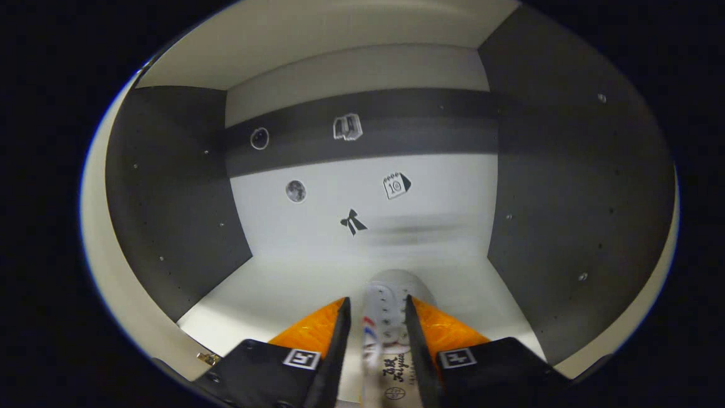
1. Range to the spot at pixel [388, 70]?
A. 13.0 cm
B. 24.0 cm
B. 24.0 cm
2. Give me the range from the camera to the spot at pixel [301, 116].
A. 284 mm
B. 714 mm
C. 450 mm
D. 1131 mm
A. 284 mm
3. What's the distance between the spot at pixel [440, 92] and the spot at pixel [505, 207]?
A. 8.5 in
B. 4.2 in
A. 8.5 in
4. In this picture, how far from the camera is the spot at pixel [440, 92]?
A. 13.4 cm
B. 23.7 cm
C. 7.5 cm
B. 23.7 cm
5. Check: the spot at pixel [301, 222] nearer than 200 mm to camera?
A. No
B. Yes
A. No
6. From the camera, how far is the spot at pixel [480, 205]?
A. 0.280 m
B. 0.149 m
A. 0.280 m
